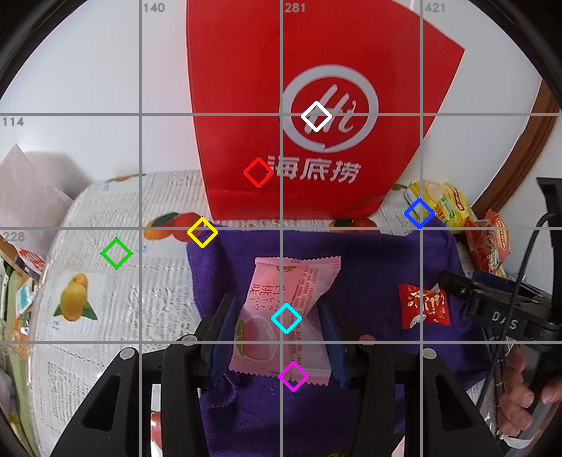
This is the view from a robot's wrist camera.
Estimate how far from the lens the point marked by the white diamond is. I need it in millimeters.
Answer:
150 mm
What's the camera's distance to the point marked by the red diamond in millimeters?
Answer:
204 mm
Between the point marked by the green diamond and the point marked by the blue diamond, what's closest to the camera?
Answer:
The point marked by the green diamond
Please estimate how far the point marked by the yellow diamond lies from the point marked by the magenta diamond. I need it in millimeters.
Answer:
194 mm
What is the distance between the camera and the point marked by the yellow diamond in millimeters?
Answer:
240 mm
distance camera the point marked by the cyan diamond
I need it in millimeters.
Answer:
98 mm
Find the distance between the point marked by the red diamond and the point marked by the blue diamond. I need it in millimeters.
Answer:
285 mm
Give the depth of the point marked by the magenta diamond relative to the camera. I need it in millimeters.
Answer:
89 mm
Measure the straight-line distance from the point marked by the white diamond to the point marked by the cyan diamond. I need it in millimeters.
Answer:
150 mm
